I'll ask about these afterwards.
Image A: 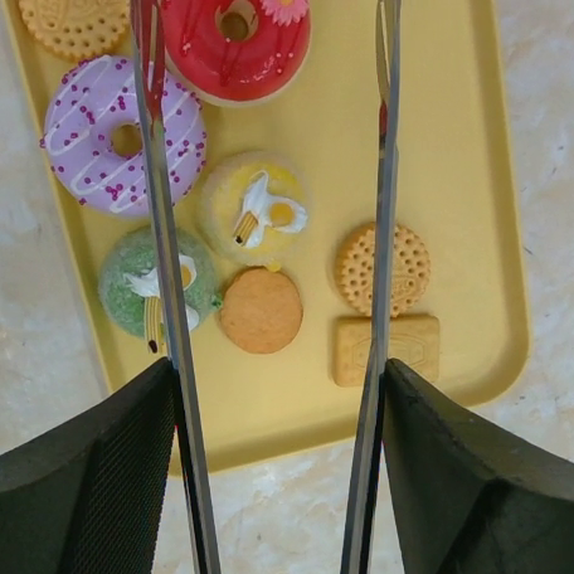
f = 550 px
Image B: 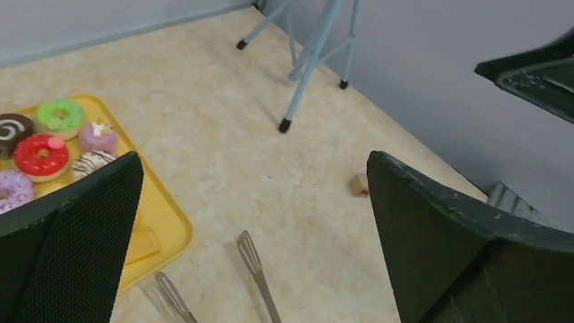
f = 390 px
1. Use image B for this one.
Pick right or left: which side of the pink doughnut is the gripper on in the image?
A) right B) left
A)
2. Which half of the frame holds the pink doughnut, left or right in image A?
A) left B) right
A)
